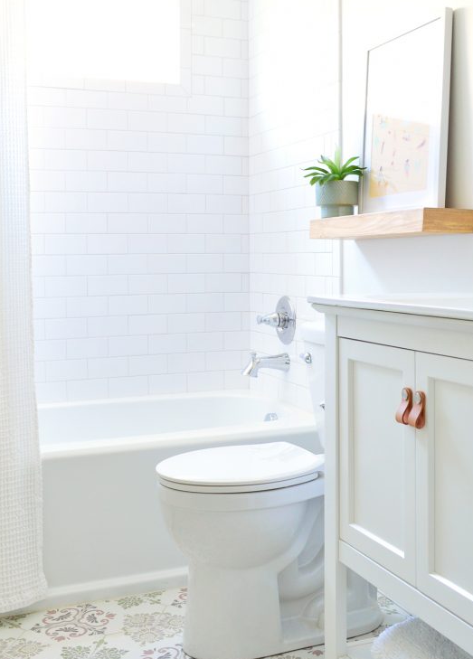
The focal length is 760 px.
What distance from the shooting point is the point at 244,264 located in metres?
3.66

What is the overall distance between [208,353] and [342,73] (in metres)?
1.48

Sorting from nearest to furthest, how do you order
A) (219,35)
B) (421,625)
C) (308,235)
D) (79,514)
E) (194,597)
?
(421,625), (194,597), (79,514), (308,235), (219,35)

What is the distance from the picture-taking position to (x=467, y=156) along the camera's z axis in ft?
6.59

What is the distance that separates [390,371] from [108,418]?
2046 millimetres

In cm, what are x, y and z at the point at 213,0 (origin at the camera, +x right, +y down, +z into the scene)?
(-11, -153, 351)

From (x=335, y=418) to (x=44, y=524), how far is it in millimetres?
1176

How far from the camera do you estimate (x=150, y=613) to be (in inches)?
95.0

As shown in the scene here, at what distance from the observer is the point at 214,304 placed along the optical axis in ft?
11.9

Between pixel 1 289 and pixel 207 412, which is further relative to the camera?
pixel 207 412

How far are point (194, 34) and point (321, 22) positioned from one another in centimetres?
88

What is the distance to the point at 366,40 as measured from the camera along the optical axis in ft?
8.21

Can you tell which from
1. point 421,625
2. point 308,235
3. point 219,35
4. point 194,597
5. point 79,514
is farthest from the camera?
point 219,35

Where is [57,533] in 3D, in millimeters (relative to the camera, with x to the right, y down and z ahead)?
(-579, 661, 2494)

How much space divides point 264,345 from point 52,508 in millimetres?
1367

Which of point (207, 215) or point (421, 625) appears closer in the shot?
point (421, 625)

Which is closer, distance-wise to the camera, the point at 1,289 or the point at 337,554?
the point at 337,554

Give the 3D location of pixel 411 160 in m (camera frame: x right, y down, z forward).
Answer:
(0.51, -0.49, 2.20)

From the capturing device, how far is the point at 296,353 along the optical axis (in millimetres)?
3153

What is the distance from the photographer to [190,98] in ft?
11.5

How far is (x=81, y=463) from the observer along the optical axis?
2.51 m

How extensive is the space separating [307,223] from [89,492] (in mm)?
1325

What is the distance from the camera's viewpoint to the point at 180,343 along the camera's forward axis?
3568 millimetres
